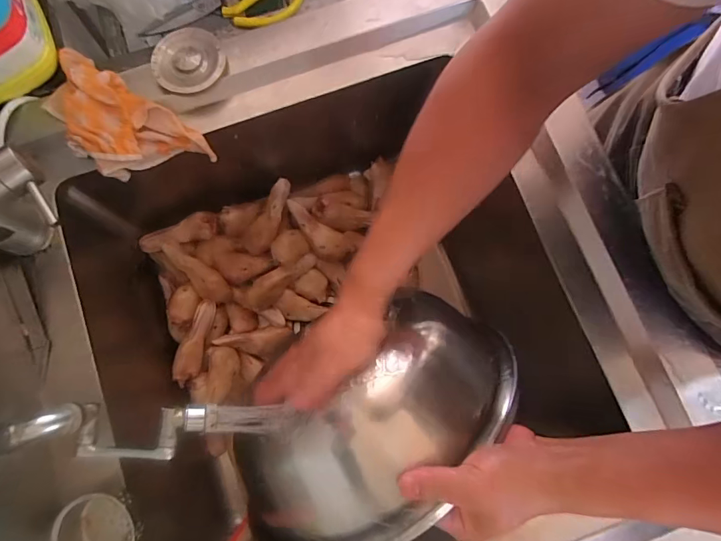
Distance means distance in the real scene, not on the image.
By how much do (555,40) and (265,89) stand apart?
31.8 cm

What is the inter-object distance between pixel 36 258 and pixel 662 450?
1.965 feet

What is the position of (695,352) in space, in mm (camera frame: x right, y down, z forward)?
(334, 83, 468)

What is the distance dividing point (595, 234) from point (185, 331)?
572 millimetres

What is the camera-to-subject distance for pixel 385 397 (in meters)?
0.413

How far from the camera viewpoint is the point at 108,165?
0.430 meters

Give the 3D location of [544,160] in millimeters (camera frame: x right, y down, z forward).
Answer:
(199, -122, 490)

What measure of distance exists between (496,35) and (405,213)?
148mm

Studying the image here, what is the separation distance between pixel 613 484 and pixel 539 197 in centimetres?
28.9

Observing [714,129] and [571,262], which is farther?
[571,262]

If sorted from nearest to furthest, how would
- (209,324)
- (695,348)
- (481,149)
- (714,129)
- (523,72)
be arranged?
(714,129) → (523,72) → (481,149) → (695,348) → (209,324)

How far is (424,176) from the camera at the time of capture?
0.366 m

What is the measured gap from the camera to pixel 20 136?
1.456 ft

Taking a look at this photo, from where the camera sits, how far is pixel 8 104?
42.4cm

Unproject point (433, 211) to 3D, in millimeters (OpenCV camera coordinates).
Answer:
(62, -52, 379)

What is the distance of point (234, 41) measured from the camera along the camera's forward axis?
0.480 metres

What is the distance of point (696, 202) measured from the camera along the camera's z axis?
0.273 metres

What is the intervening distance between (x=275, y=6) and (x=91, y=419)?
1.646 feet

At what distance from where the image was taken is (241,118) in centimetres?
47.5

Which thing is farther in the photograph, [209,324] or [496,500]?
[209,324]

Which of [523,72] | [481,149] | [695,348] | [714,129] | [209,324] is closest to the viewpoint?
[714,129]

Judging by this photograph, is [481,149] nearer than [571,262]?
Yes

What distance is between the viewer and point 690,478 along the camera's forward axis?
1.050 ft
